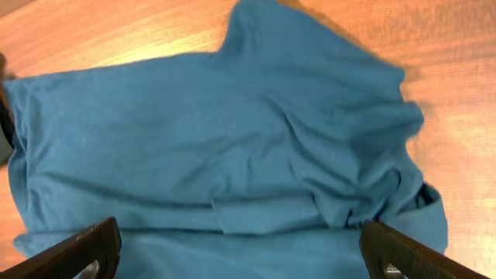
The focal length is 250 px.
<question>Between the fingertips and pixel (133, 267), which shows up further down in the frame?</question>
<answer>Pixel (133, 267).</answer>
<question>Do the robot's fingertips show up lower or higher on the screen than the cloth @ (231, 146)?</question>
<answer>Lower.</answer>
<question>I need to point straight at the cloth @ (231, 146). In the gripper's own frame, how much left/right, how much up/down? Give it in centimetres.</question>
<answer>Left 2.0 centimetres / down 7.3 centimetres.</answer>
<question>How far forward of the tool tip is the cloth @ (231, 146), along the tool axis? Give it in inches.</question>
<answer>8.6 inches.</answer>
